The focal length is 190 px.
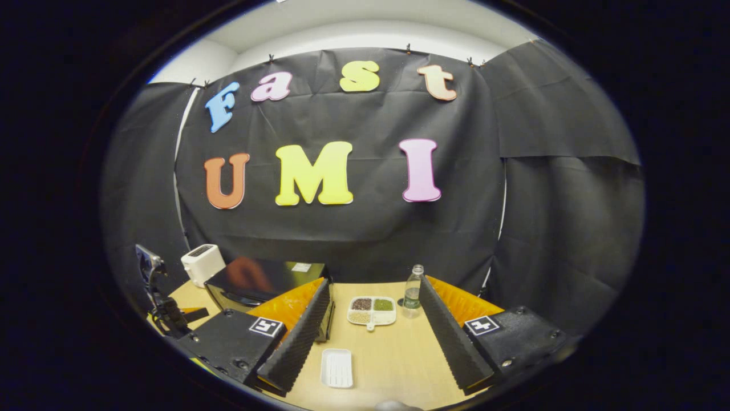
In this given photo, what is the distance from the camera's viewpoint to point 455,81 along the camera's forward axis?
24.61 inches

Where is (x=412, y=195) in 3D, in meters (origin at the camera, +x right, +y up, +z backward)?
(0.182, 0.062, -0.719)

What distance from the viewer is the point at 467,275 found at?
2.506 feet

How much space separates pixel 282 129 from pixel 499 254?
1.22 m

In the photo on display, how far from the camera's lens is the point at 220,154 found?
69.9cm

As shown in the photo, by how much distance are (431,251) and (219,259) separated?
3.359 feet

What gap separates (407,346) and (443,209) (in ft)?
1.97

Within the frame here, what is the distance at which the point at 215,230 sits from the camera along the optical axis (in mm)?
763

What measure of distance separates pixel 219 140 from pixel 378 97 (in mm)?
856

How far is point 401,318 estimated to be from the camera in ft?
1.60

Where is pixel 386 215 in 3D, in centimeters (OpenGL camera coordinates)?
(8.1, -2.9, -74.2)

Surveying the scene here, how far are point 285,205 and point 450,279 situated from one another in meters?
0.86

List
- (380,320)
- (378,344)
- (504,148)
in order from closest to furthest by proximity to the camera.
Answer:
(378,344), (380,320), (504,148)

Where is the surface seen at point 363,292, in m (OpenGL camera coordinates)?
(-0.013, -0.362, -0.642)

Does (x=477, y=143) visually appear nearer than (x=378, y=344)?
No

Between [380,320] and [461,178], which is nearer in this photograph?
[380,320]

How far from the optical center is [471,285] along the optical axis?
0.77 m

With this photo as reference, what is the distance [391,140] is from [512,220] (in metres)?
0.66

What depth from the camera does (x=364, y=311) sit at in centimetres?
51.7

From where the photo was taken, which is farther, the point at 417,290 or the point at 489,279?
the point at 489,279

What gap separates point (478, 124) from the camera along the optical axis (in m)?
0.65

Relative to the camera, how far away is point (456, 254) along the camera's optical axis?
751 millimetres

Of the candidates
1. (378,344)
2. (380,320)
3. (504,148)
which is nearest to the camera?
(378,344)
